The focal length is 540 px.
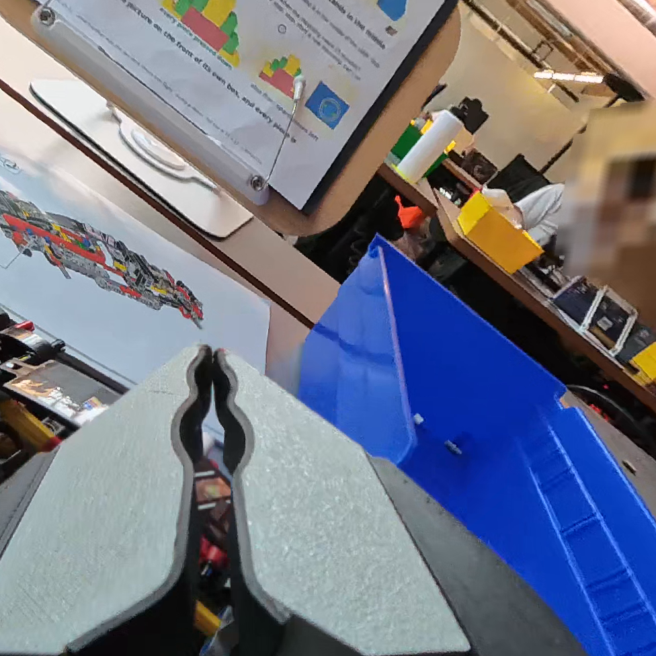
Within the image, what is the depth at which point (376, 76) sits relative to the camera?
493 millimetres

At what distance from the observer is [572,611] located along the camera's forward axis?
0.343 metres

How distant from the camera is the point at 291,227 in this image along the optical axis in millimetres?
474

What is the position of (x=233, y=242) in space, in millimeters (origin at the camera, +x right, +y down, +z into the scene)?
(-100, -81, 541)

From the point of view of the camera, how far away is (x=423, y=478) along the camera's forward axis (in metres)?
0.434

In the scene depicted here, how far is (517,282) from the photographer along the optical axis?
175.4 centimetres

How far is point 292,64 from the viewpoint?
46.9 cm

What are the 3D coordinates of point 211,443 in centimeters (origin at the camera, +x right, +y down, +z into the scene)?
(-6.2, 6.0, 26.9)

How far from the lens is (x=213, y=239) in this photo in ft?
1.671

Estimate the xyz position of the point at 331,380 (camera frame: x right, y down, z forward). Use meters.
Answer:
(-0.002, 0.034, 0.339)

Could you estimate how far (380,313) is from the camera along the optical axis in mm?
322

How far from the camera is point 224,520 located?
17.2 cm
